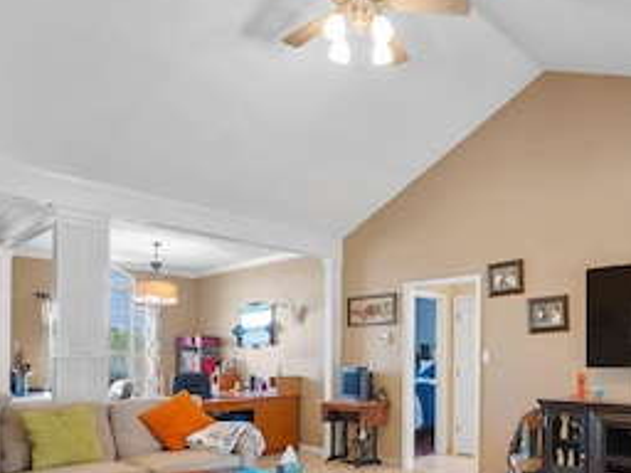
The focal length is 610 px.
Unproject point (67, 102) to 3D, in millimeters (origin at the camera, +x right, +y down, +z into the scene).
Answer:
(-1432, -748, 4300)

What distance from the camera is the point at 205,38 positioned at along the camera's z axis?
4.10 m

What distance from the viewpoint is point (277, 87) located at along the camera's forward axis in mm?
4549

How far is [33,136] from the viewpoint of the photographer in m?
4.51

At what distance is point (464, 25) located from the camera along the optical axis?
430cm

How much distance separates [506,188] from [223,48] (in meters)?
2.45

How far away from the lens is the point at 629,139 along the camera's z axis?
4.27 m

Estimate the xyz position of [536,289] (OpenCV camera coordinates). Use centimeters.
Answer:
(180, 43, 472)

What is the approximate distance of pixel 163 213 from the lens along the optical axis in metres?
5.42

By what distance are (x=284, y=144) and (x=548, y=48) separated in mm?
2076

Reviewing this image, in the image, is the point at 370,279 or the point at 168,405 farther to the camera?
the point at 370,279

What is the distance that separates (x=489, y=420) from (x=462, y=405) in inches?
66.7

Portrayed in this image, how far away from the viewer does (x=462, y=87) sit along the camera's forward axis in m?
4.92

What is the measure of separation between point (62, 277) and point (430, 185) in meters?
3.15

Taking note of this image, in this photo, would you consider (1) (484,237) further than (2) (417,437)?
No

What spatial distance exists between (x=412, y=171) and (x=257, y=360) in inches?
134

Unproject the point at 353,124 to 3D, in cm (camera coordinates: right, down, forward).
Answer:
(36, -83, 508)

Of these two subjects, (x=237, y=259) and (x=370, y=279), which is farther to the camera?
(x=237, y=259)

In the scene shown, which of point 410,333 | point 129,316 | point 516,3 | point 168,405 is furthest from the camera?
point 129,316

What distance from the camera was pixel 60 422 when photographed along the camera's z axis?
3975mm

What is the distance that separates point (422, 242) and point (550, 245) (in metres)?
1.41

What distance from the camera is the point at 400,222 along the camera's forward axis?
6.09 metres

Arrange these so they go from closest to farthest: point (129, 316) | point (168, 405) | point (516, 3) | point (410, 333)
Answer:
point (516, 3) < point (168, 405) < point (410, 333) < point (129, 316)
